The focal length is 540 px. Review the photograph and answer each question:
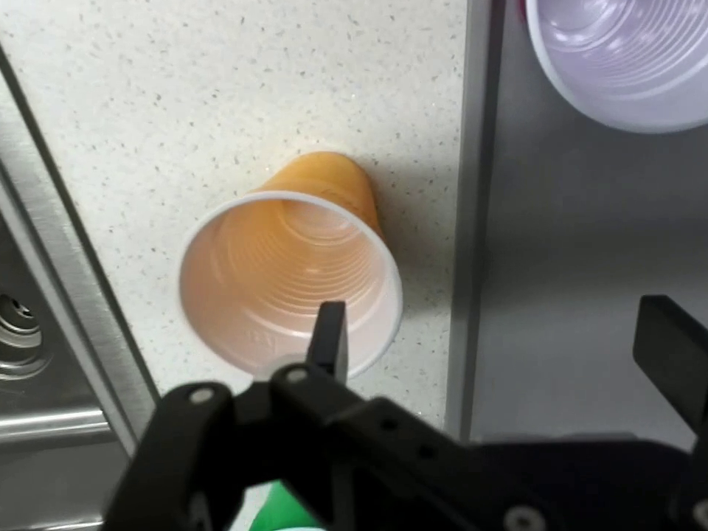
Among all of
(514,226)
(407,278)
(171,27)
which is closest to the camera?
(171,27)

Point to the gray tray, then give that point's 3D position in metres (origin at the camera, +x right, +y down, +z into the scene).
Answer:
(577,236), at (0.136, -0.018, 0.318)

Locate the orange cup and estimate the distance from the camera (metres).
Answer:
(282, 266), 0.299 metres

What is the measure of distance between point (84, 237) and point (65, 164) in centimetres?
4.7

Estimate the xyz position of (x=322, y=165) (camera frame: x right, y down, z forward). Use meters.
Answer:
(-0.016, -0.051, 0.275)

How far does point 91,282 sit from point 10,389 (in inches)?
12.23

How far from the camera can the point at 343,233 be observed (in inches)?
12.98

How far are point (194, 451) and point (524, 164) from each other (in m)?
0.258

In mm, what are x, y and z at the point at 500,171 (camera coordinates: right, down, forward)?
(84, -54, 304)

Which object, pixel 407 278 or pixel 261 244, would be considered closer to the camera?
pixel 261 244

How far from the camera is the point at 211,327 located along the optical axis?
0.778 ft

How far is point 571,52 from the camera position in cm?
26.4

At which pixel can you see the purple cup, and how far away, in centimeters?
[673,67], 20.3 centimeters

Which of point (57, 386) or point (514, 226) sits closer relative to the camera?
point (514, 226)

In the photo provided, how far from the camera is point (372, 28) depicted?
0.279m

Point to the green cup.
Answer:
(280,510)

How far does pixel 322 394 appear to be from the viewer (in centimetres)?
10.6

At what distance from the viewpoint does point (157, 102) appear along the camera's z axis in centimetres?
30.7

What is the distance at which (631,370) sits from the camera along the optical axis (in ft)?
1.178

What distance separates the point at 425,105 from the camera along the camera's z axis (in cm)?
29.4

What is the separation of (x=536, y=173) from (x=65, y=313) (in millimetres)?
319
